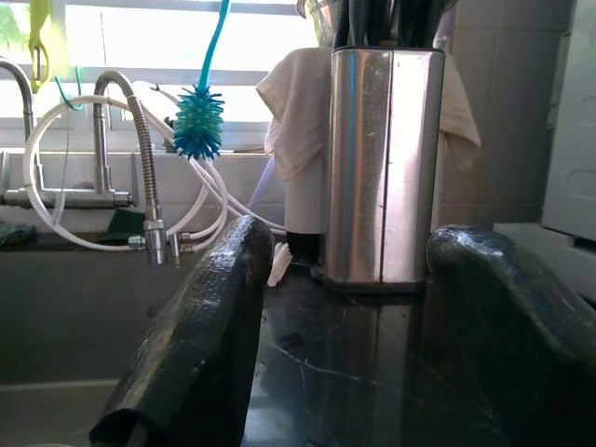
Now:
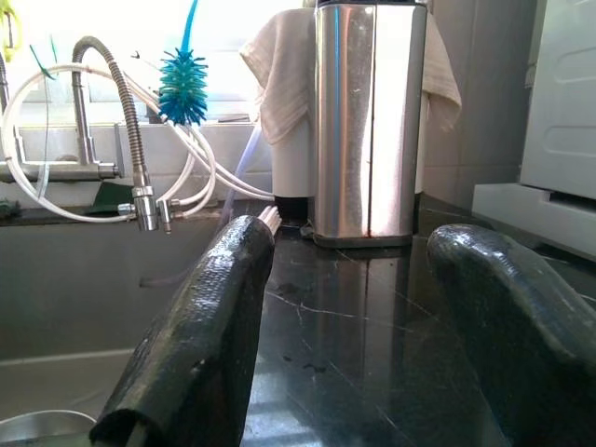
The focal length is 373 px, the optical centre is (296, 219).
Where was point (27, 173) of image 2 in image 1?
[44, 200]
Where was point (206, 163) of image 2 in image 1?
[219, 195]
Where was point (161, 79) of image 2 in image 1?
[177, 114]
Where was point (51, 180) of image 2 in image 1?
[67, 207]
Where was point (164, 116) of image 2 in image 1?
[179, 150]
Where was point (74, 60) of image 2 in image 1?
[97, 92]
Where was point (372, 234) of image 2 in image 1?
[384, 280]
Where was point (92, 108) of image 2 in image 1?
[111, 137]
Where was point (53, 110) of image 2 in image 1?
[74, 139]
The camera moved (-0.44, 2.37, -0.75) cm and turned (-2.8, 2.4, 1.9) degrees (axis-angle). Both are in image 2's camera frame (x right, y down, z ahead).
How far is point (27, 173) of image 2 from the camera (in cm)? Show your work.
Match in image 1: (44, 200)
Lens distortion: small
With the camera's turn undone = (44, 200) rotated by (2.8, -2.4, -1.9) degrees = (19, 190)
Shift in y = 190 − 173 = 17 px
Pixels from centre = 190 − 219 = -29 px
Depth = (focal length × move down − pixels from centre × move ahead) / shift = (373 × 2.37 − (-29) × (-0.75)) / 17 = (884.01 − 21.75) / 17 = 862.26 / 17 = 50.7 cm
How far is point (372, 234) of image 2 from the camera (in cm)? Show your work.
Match in image 1: (384, 280)
Lens distortion: small
With the camera's turn undone = (384, 280) rotated by (2.8, -2.4, -1.9) degrees = (369, 258)
Shift in y = 258 − 234 = 24 px
Pixels from centre = 258 − 219 = 39 px
Depth = (focal length × move down − pixels from centre × move ahead) / shift = (373 × 2.37 − 39 × (-0.75)) / 24 = (884.01 − (-29.25)) / 24 = 913.26 / 24 = 38.1 cm
